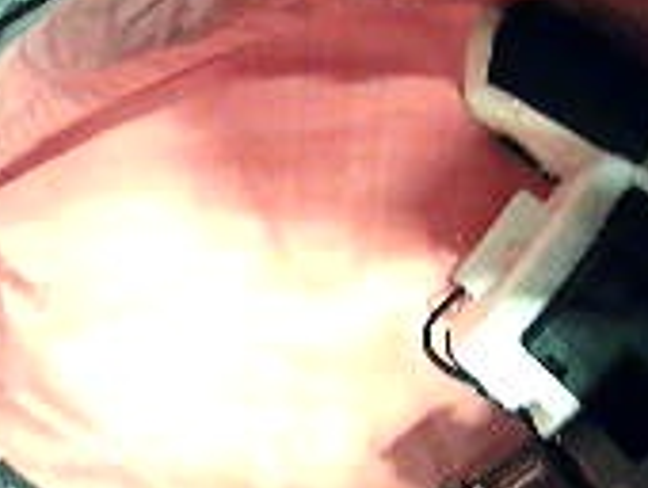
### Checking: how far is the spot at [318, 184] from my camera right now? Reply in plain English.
Looks like 90 millimeters.

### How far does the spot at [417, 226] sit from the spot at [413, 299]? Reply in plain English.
Best guess: 21 millimeters.

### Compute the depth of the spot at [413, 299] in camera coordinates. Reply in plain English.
It's 79 millimeters away.

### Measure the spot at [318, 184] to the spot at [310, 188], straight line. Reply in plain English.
Roughly 3 millimeters.

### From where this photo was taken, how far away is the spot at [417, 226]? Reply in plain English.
It's about 80 millimeters away.

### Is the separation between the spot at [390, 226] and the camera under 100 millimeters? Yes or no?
Yes.

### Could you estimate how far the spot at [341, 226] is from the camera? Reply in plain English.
The spot at [341, 226] sits about 87 millimeters away.

